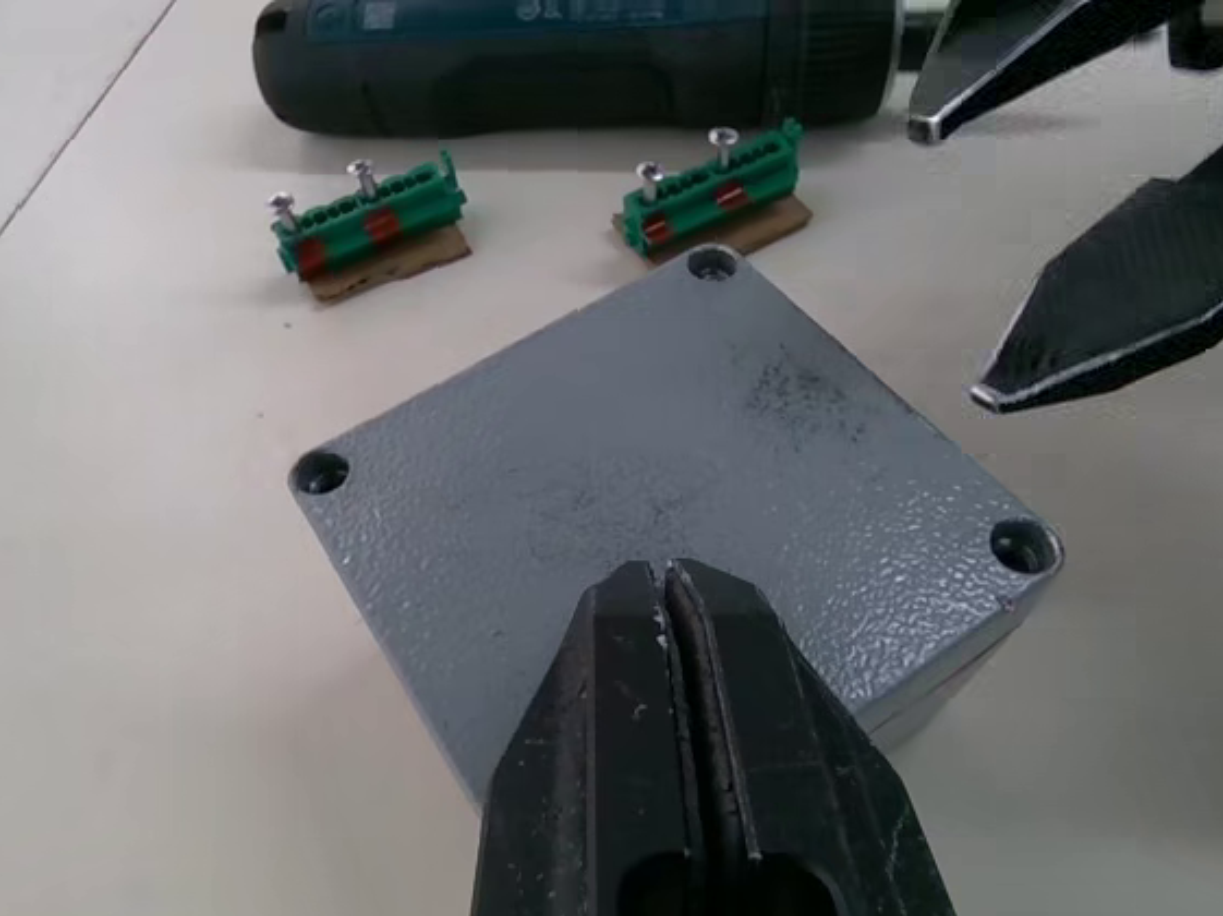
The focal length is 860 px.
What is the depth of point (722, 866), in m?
0.060
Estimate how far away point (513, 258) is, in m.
0.213
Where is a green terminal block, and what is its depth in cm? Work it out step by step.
Pixel: (755, 173)
Opposite edges: (621, 217), (796, 143)
Span in the image = √((796 - 621)² + (217 - 143)²) = 190 px
Actual span ≈ 4.4 cm
Depth = focal length · actual span / span in the image = 860 · 4.4 / 190 = 19.9 cm
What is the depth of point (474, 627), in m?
0.106
